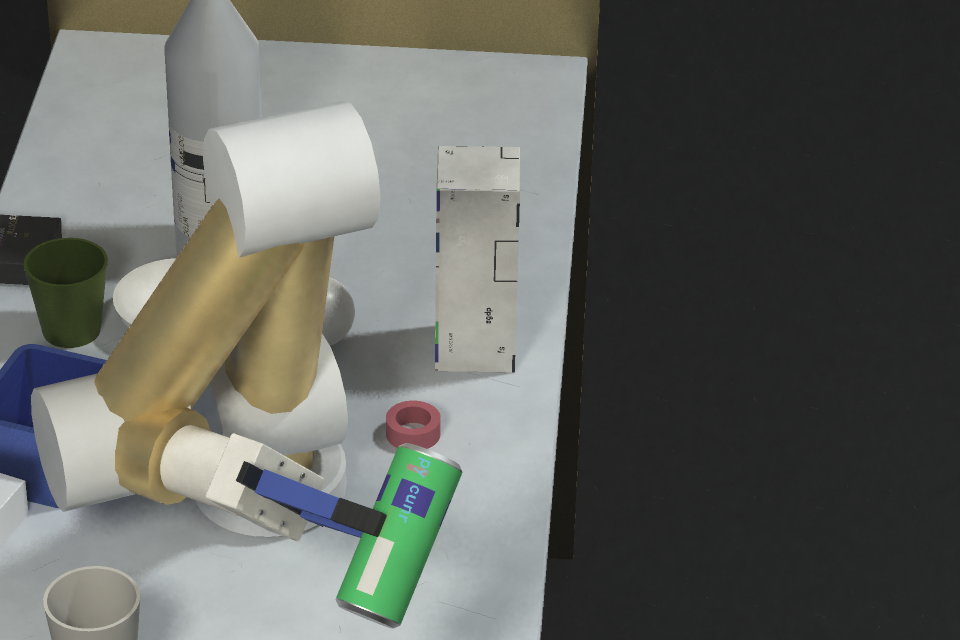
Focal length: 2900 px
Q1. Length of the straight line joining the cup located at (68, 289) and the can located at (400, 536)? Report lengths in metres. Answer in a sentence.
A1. The Euclidean distance from the cup located at (68, 289) to the can located at (400, 536) measures 0.61m.

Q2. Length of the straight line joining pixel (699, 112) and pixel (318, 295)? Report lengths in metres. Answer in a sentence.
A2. The Euclidean distance from pixel (699, 112) to pixel (318, 295) measures 2.12m.

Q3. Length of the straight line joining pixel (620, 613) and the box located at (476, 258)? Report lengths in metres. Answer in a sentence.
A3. The Euclidean distance from pixel (620, 613) to the box located at (476, 258) measures 0.99m.

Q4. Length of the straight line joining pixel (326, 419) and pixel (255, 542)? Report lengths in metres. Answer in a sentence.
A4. The Euclidean distance from pixel (326, 419) to pixel (255, 542) measures 0.13m.

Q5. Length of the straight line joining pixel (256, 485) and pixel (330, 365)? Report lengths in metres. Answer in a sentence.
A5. The Euclidean distance from pixel (256, 485) to pixel (330, 365) measures 0.26m.

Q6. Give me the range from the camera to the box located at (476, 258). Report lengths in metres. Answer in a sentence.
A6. From the lens, the box located at (476, 258) is about 2.62m away.

